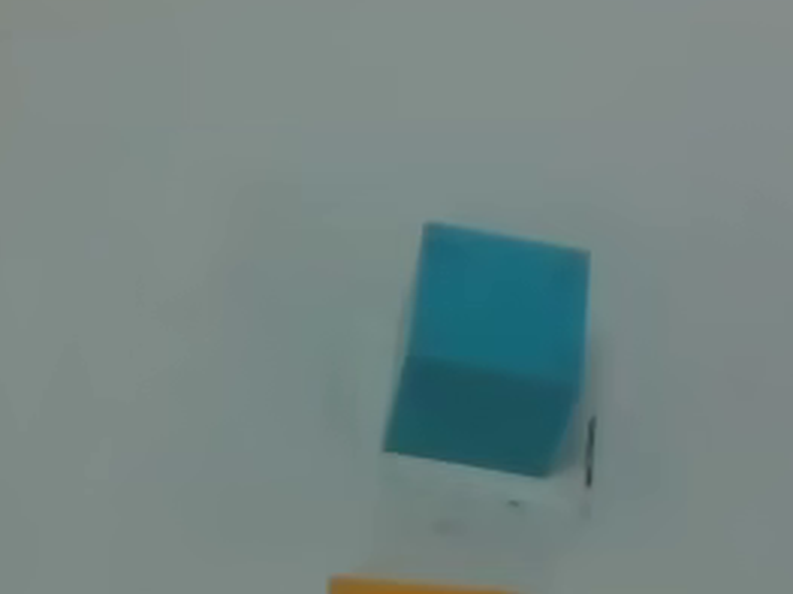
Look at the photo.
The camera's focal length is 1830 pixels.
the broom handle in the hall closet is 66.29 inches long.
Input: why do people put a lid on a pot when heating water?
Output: a lid traps heat and steam, so the water boils faster.
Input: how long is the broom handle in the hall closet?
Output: the broom handle is 66.29 inches long.
Input: Ignore everything else; how wide is the blue cube at pixel [496, 351]? Reply in plain English.
Output: Maybe 4.1 cm.
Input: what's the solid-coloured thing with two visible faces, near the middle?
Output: a blue cube-shaped block
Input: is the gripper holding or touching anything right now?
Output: no gripper fingers are visible, and nothing in view looks like it's being held.
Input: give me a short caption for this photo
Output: blurry close-up of a block on a pale surface
